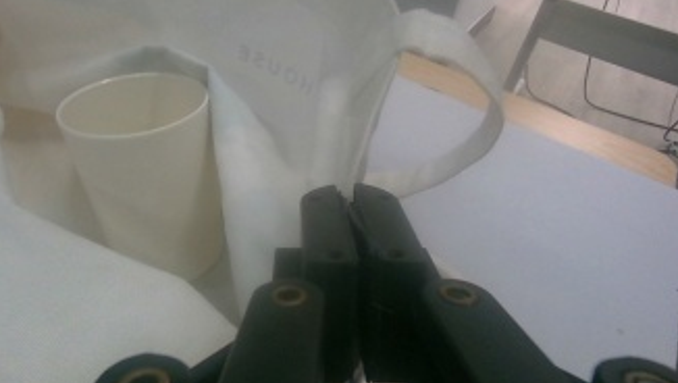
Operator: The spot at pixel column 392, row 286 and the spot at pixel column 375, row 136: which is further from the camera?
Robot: spot at pixel column 375, row 136
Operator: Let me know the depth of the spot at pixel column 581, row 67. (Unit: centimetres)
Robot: 202
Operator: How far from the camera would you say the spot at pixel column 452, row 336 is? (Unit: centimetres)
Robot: 6
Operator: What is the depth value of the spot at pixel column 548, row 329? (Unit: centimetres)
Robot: 28
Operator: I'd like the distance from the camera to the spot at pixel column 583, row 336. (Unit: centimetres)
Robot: 28
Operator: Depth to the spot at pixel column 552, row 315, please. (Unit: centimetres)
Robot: 29
